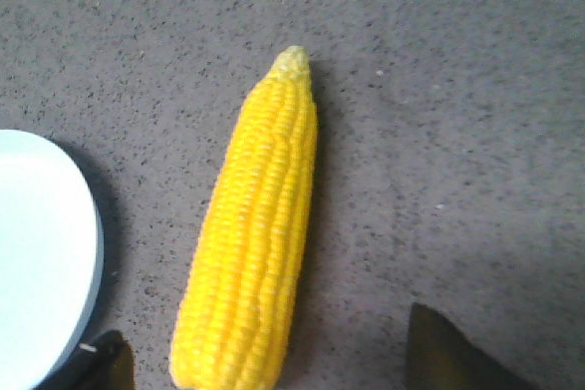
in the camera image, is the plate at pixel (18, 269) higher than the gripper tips Yes.
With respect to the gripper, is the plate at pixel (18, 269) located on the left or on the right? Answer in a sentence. In the photo, the plate at pixel (18, 269) is found to the left of the gripper.
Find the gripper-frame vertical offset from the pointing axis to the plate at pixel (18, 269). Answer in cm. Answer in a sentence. The up/down move of the end effector in its own frame that lines it up with the plate at pixel (18, 269) is 5.7 cm down.
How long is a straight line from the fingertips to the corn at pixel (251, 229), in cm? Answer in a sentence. The corn at pixel (251, 229) lies roughly 10.4 cm from the fingertips.
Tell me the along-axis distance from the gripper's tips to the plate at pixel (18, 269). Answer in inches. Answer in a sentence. The axial distance from the jaws to the plate at pixel (18, 269) is 6.7 in.
